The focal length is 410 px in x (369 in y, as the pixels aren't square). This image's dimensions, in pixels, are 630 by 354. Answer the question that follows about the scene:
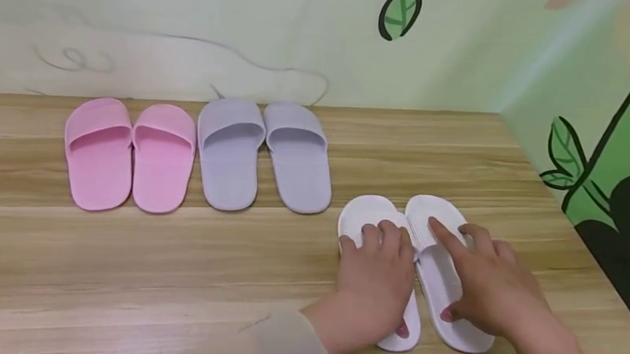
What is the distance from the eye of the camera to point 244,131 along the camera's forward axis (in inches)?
25.21

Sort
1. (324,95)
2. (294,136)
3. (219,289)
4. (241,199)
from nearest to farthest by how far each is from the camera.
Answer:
(219,289)
(241,199)
(294,136)
(324,95)

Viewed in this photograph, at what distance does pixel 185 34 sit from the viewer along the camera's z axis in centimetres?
55.4

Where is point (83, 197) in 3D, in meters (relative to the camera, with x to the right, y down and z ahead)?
(-0.319, 0.033, 0.528)

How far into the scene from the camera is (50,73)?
0.584 metres

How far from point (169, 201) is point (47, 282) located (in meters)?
0.182

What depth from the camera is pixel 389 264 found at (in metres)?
0.470

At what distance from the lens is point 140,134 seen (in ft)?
1.961

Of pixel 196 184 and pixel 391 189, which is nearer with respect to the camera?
pixel 196 184

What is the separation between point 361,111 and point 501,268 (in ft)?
1.297

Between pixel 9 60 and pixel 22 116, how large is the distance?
101mm

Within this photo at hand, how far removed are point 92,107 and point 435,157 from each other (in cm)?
58.4

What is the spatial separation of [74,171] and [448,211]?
54.6 centimetres

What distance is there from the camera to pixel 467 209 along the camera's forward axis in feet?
2.226

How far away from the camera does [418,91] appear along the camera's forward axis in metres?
0.750

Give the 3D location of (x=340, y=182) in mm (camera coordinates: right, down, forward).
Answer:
(39, 9, 656)

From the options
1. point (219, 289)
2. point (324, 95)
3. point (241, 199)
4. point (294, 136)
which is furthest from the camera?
point (324, 95)

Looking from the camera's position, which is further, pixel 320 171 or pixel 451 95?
pixel 451 95

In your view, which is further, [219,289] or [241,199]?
[241,199]

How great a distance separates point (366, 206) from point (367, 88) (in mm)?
249

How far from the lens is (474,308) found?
18.39 inches

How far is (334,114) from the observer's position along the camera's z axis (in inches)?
29.43

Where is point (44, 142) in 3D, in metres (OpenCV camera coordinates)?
(-0.415, -0.058, 0.572)
